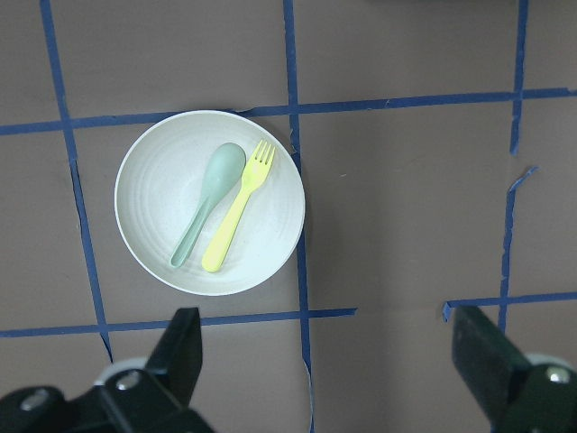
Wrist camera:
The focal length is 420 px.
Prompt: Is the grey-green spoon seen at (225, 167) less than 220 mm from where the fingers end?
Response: no

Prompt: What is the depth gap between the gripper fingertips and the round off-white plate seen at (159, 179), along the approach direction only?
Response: 305 mm

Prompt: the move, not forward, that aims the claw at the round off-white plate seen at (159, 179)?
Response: 167 mm left, 14 mm up

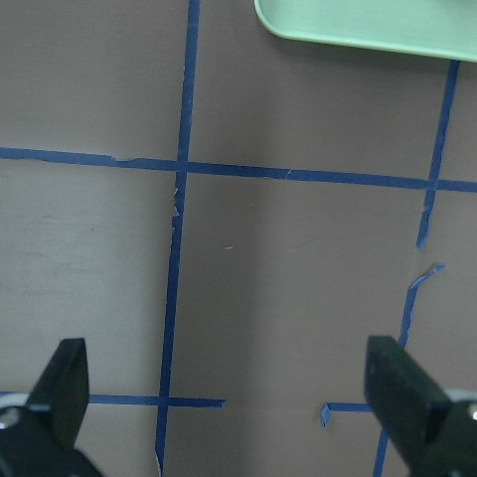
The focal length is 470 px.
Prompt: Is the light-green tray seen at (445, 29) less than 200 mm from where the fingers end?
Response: no

